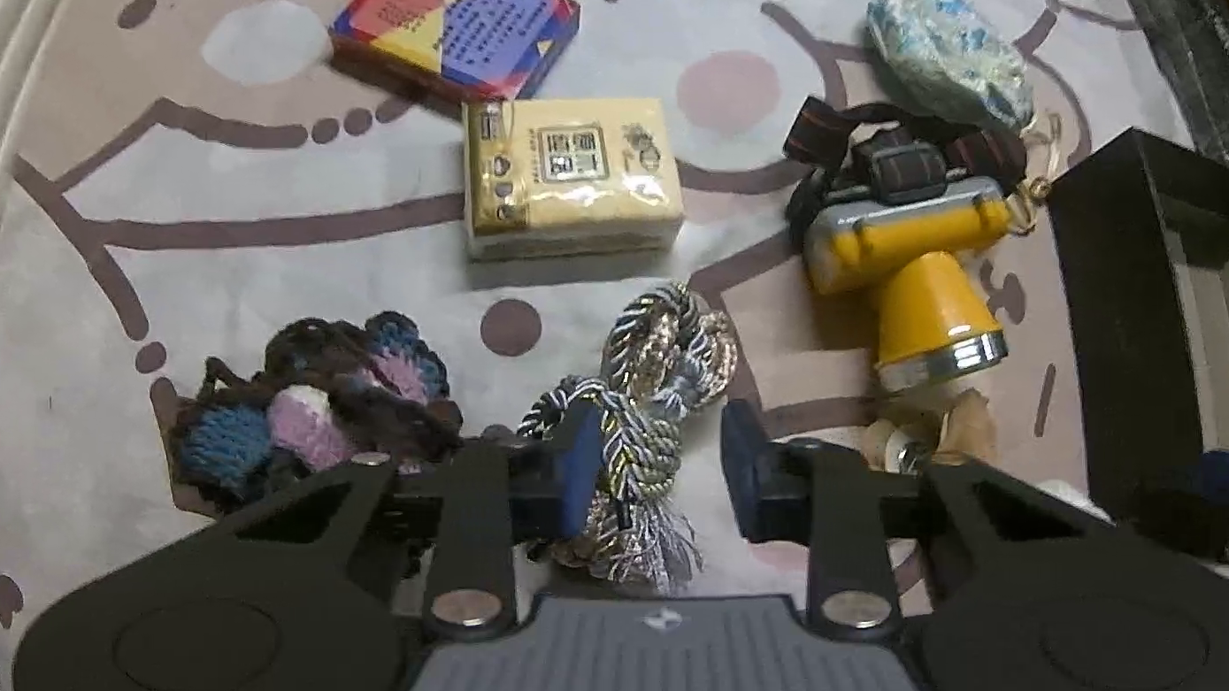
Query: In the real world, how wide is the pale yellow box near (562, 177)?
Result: 77 mm
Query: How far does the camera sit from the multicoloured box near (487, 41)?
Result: 263 mm
